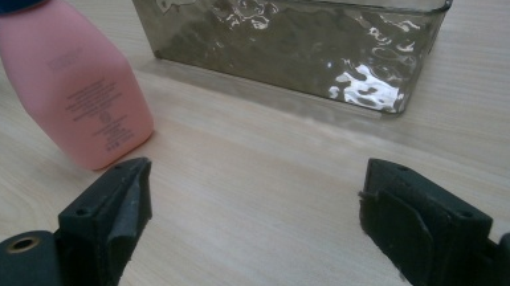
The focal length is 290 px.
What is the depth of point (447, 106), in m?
0.210
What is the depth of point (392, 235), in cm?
8.2
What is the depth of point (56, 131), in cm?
18.3
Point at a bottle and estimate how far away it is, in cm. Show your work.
Location: (68, 70)
Endpoints: (17, 93), (109, 41)
Size in pixels = sqrt((109 - 17)**2 + (93 - 41)**2) = 106 px
True size ~ 6.2 cm
Distance = focal length * true size / size in pixels = 290 * 6.2 / 106 = 17.0 cm
